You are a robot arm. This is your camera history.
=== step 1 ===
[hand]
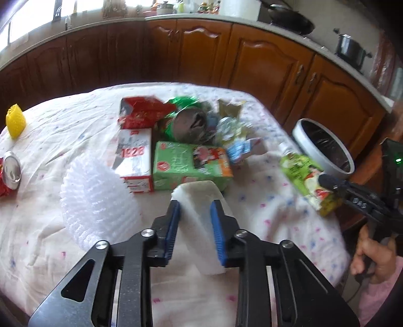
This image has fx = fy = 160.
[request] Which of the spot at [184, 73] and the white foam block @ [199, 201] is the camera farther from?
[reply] spot at [184, 73]
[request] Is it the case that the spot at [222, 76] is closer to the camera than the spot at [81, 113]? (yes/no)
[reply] no
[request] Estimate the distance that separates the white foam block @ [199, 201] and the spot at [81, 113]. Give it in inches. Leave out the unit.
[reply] 12
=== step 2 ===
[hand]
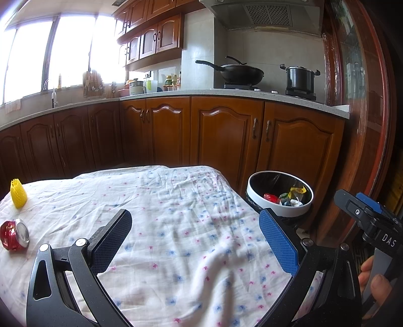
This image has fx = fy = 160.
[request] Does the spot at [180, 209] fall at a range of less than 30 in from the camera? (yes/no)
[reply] yes
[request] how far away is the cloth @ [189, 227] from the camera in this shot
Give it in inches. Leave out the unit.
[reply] 11
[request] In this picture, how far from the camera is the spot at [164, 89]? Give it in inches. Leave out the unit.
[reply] 56
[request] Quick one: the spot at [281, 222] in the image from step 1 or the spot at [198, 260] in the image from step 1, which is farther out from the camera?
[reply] spot at [281, 222] in the image from step 1
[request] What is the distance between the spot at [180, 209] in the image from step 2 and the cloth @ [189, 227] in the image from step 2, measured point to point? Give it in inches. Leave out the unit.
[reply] 2
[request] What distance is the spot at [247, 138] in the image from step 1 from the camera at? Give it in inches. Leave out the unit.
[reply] 7
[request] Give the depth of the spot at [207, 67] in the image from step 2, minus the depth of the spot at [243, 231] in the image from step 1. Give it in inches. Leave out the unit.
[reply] 39
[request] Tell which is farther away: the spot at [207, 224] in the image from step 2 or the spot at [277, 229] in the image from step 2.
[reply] spot at [207, 224] in the image from step 2
